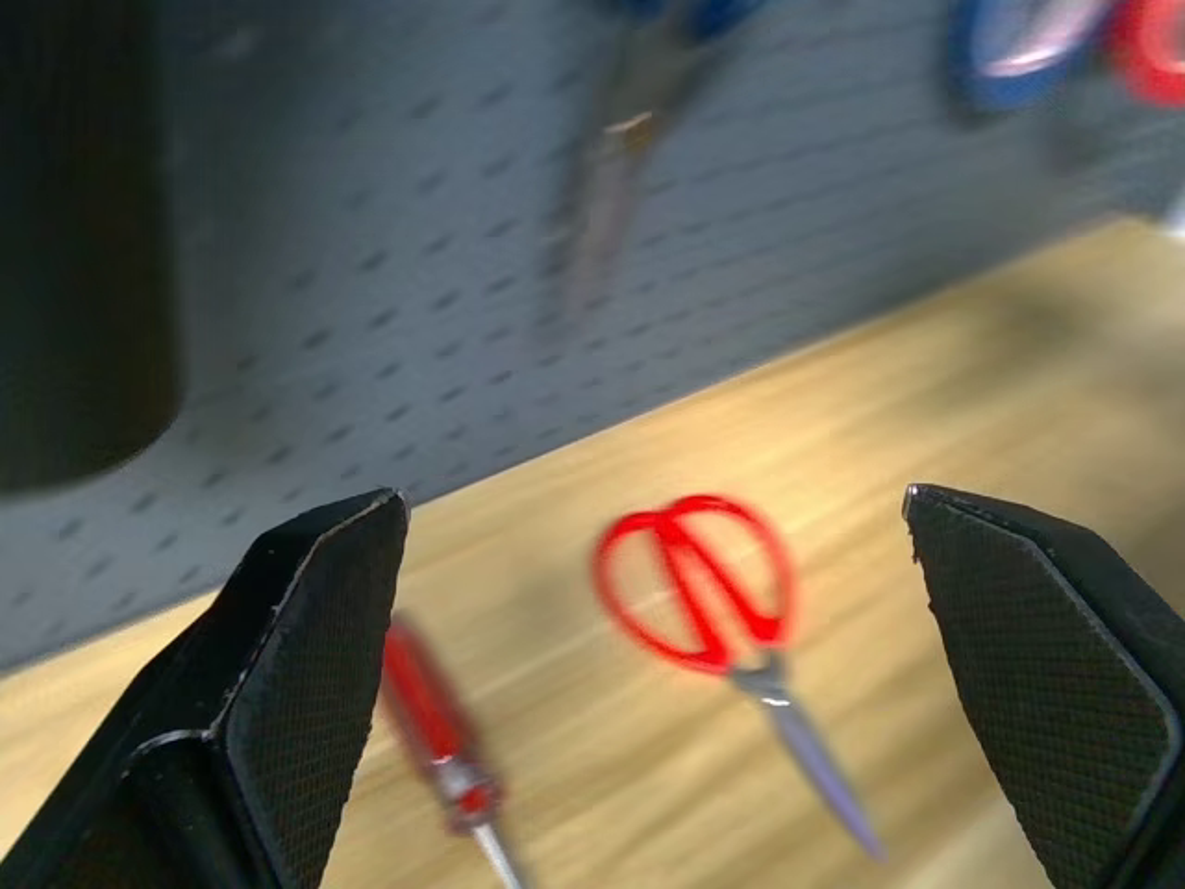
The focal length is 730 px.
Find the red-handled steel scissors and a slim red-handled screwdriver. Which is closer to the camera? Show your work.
Red-handled steel scissors: at (676, 541), depth: about 33.7 cm
Slim red-handled screwdriver: at (434, 726), depth: about 26.2 cm
Depths: 26.2 < 33.7
Answer: slim red-handled screwdriver
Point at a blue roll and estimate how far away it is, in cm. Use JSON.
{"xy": [1013, 78], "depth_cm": 34.6}
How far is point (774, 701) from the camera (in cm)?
28.9
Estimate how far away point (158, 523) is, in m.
0.282
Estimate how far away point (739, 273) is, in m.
0.359
